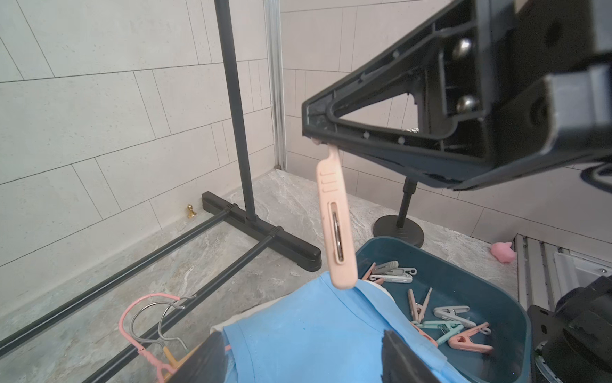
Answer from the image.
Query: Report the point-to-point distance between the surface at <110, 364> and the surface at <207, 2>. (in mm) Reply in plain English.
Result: The distance separating the surface at <110, 364> and the surface at <207, 2> is roughly 672 millimetres.
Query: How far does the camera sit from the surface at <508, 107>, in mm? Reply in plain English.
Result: Looking through the camera, the surface at <508, 107> is about 88 millimetres away.
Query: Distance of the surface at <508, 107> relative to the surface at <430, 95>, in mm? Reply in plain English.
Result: The vector from the surface at <430, 95> to the surface at <508, 107> has a length of 32 millimetres.
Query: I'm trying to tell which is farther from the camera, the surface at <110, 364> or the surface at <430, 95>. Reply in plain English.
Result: Of the surface at <110, 364> and the surface at <430, 95>, the camera is farther from the surface at <110, 364>.
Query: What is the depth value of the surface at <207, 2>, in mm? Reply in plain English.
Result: From the viewpoint of this photo, the surface at <207, 2> is 555 millimetres away.
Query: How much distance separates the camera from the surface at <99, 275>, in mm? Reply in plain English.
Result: From where the picture was taken, the surface at <99, 275> is about 451 millimetres away.
